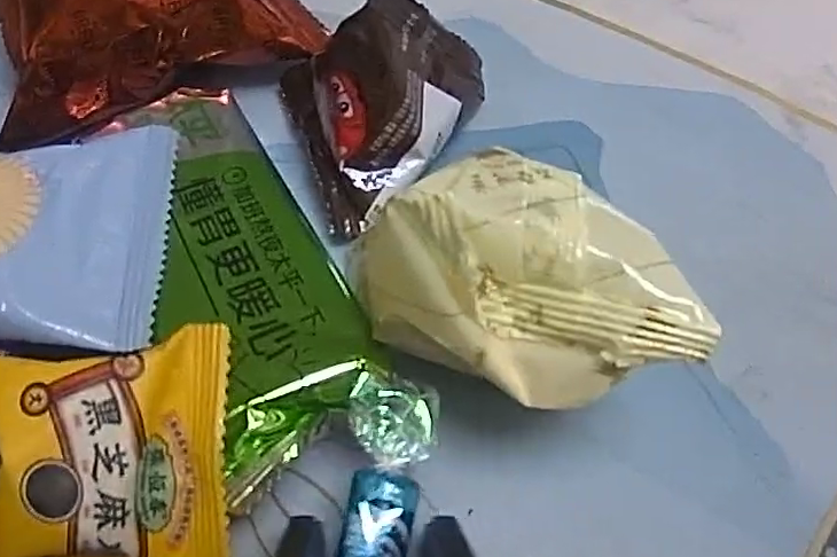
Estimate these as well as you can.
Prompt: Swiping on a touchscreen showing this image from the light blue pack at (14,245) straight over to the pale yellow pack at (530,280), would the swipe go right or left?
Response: right

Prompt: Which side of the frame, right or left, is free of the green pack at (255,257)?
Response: right

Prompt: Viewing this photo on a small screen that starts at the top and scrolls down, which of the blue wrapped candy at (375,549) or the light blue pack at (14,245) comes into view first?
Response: the light blue pack

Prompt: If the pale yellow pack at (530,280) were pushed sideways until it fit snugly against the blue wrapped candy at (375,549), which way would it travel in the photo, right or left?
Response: left

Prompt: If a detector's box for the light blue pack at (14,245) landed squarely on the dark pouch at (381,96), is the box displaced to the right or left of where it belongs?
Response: right

